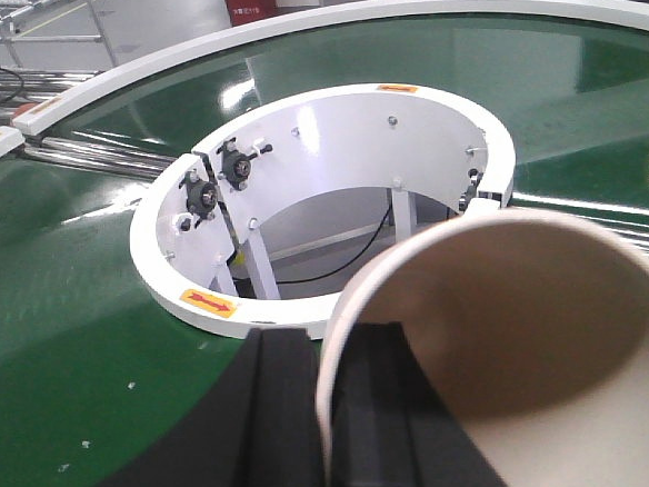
Give me the range from the camera to the point at [131, 122].
1: 2034 mm
2: 3378 mm
3: 1224 mm
3: 1224 mm
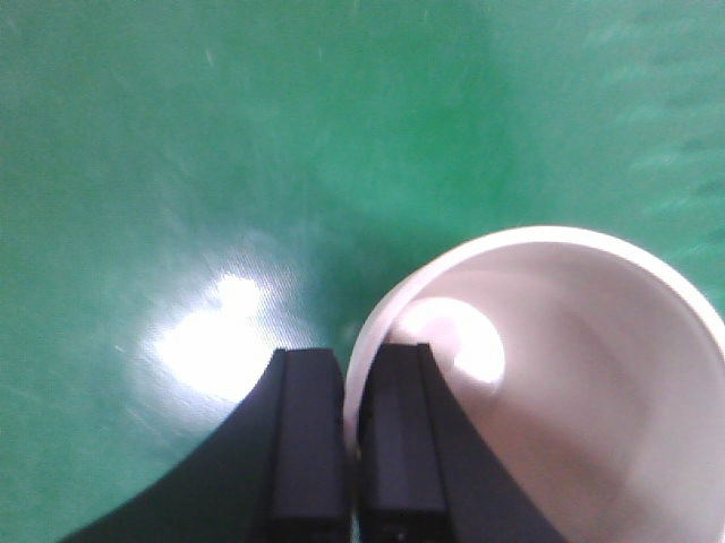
Give me the range from the camera to the point at [482, 63].
1: 162 mm
2: 375 mm
3: 246 mm
3: 246 mm
